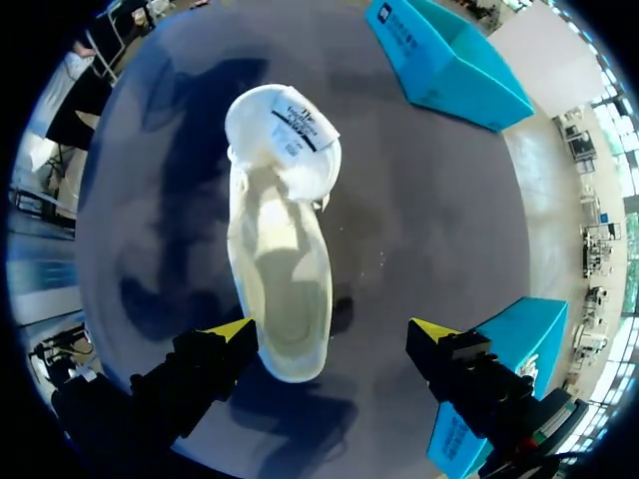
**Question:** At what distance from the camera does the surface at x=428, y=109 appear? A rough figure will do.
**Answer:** 0.30 metres

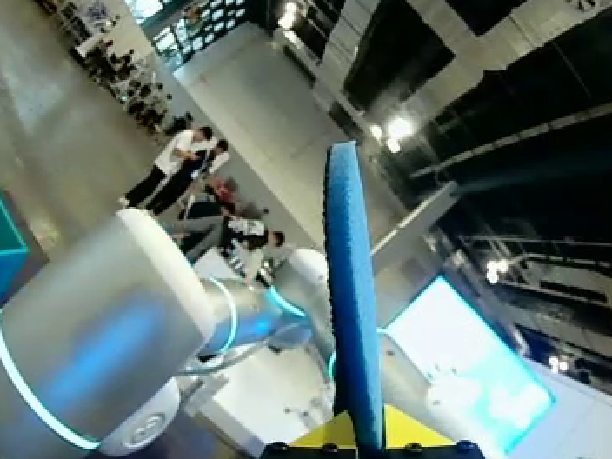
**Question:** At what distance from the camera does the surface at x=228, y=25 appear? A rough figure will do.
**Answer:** 7.75 metres

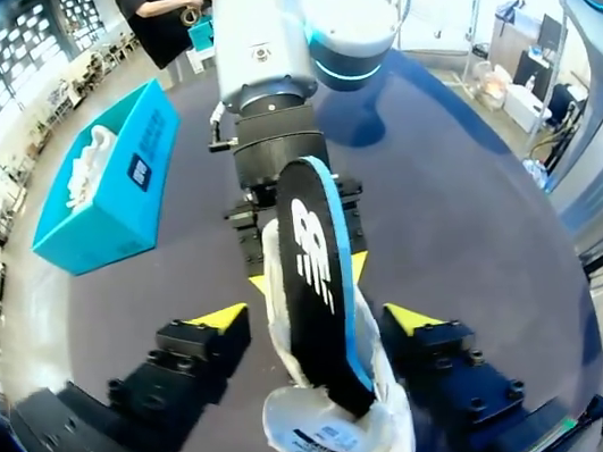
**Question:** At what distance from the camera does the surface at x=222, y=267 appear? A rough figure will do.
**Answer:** 0.30 metres

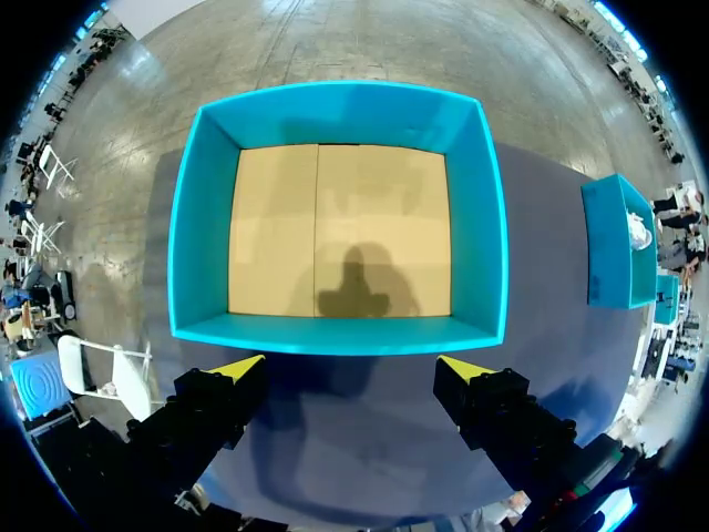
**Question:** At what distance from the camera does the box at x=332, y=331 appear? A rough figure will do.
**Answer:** 0.26 metres

